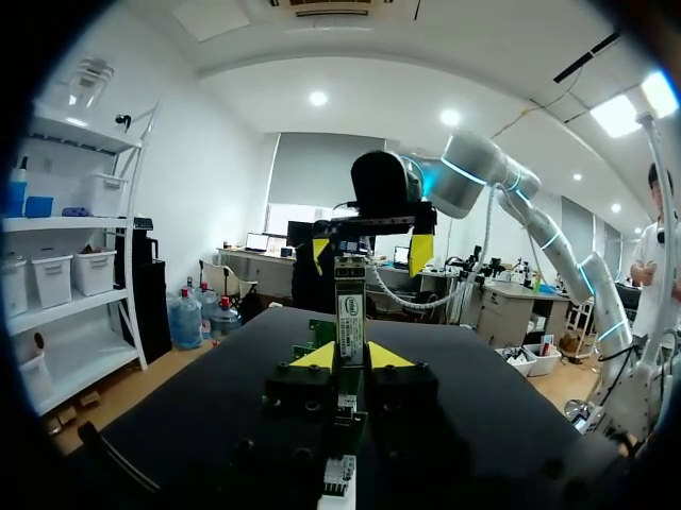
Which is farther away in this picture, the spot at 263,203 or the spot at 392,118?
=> spot at 263,203
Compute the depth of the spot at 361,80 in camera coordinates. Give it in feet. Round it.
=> 6
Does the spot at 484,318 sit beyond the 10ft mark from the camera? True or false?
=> false
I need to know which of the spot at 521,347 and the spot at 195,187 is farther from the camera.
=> spot at 195,187
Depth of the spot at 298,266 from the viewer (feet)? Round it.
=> 6
